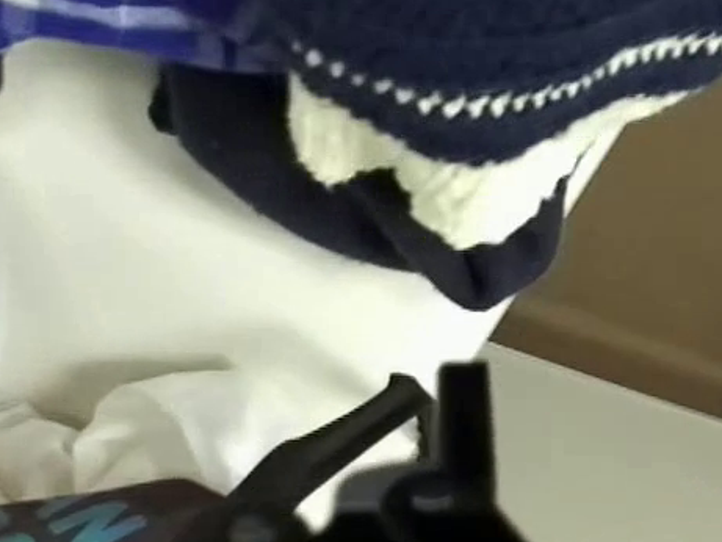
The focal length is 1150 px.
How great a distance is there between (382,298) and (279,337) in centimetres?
5.3

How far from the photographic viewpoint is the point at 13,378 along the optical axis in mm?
535

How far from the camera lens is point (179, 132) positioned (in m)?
0.450

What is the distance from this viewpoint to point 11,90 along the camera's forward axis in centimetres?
46.7

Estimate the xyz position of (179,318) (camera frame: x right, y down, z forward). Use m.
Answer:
(-0.083, 0.022, 0.538)

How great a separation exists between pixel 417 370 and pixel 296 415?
2.62 inches

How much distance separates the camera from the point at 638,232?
1673 millimetres

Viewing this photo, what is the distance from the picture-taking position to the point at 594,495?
1508 mm

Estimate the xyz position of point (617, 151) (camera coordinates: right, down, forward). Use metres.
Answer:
(0.364, -0.170, 1.605)

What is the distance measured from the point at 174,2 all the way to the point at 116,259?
20.6 centimetres

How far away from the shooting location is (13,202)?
1.610ft

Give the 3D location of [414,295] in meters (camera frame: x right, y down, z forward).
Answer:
(0.026, 0.012, 0.560)

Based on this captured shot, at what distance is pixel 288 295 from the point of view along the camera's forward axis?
0.544 meters

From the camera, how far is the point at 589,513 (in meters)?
1.472

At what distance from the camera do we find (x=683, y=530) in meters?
1.514
